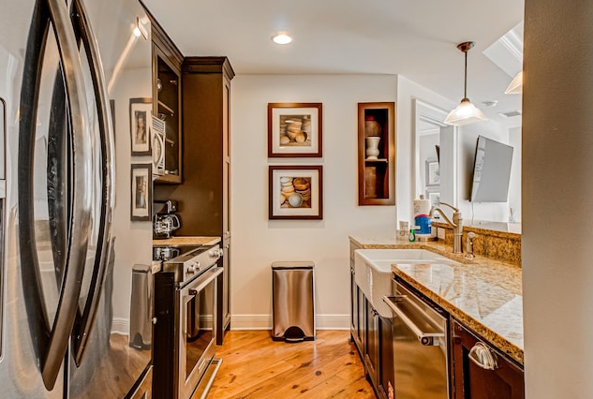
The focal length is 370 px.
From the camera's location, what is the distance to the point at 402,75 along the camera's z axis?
3.70 meters

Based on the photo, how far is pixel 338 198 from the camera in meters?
3.70

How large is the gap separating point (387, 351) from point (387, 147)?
226cm

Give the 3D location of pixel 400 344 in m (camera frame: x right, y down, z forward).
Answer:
(0.45, 0.63, 1.60)

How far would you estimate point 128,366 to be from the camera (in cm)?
104

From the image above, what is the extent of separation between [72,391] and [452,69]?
3.77 meters

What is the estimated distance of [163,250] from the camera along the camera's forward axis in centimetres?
242

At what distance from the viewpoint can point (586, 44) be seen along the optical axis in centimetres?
50

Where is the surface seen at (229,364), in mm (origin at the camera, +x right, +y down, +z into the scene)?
(-519, 1272, 2837)

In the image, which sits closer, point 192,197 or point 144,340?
point 144,340

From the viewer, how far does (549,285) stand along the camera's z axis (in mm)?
562

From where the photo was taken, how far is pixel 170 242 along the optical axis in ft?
9.26

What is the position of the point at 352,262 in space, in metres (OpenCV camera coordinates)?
(0.49, 0.55, 3.19)

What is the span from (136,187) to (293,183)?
2609 millimetres

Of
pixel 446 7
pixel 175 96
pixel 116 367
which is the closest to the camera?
pixel 116 367

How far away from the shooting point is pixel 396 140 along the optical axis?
3676 mm

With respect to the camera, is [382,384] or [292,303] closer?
[382,384]

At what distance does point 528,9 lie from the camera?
24.6 inches

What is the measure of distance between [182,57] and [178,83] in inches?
8.8

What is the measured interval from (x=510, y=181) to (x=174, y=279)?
19.6ft

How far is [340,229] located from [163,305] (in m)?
2.17

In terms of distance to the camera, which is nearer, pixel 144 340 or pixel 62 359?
pixel 62 359

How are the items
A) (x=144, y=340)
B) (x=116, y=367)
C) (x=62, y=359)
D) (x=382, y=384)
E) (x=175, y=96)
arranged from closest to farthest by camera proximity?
(x=62, y=359)
(x=116, y=367)
(x=144, y=340)
(x=382, y=384)
(x=175, y=96)
